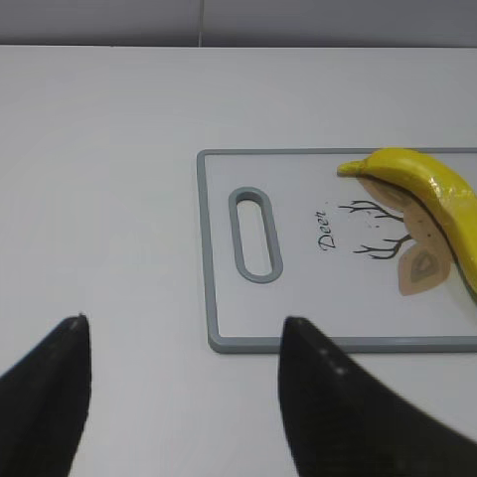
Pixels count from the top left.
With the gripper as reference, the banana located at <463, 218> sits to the right.
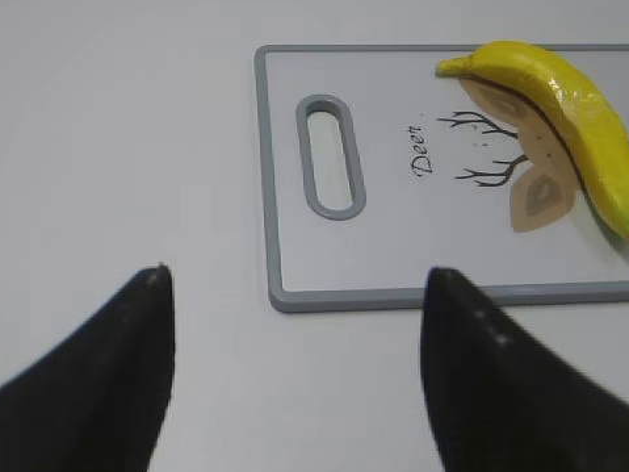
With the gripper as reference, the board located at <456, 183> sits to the right.
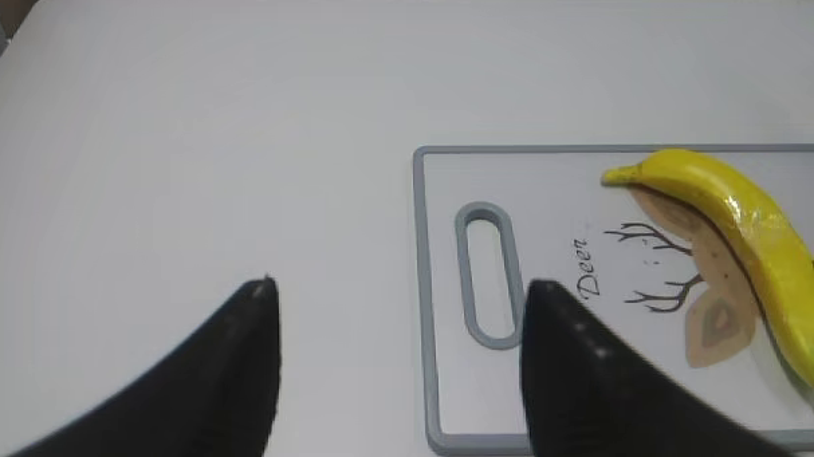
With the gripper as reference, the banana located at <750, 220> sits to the right.
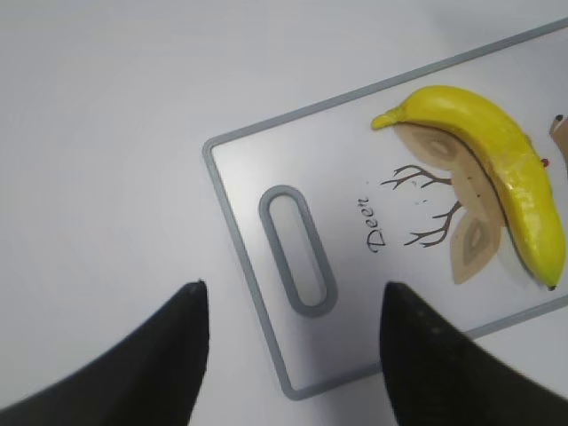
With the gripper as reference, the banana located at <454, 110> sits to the right.
